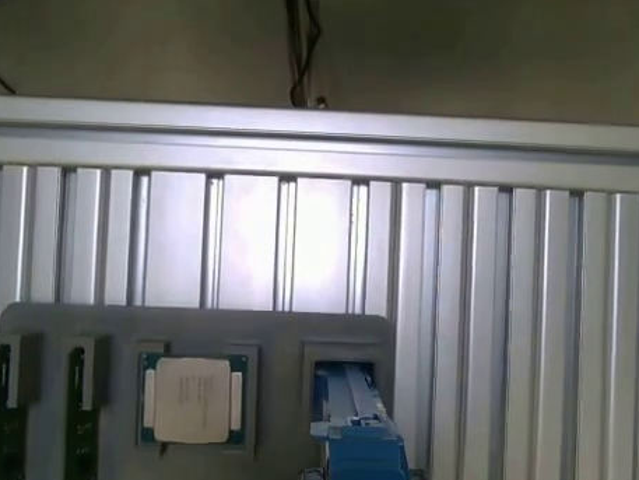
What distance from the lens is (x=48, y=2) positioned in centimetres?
114.5

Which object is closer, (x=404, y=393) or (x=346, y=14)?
(x=404, y=393)

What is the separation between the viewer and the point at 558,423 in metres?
0.291

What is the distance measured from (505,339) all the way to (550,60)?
1.058 m

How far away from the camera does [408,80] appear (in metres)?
1.158

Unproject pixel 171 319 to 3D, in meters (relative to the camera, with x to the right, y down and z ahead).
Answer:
(-0.077, 0.041, 0.282)

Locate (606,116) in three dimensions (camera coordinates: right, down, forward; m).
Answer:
(0.605, -0.259, 1.171)

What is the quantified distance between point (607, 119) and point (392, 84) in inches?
18.23

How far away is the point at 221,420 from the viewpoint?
26.4 cm

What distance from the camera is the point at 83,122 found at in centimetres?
29.7

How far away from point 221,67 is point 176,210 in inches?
36.29

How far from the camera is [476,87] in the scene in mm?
1164

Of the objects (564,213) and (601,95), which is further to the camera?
(601,95)

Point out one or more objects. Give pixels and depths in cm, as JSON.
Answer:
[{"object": "CPU chip", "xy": [195, 400], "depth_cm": 26.4}]

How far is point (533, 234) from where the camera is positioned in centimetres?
30.1

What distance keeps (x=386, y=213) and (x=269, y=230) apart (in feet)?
0.210

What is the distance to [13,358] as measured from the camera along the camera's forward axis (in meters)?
0.258

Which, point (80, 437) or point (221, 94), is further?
point (221, 94)
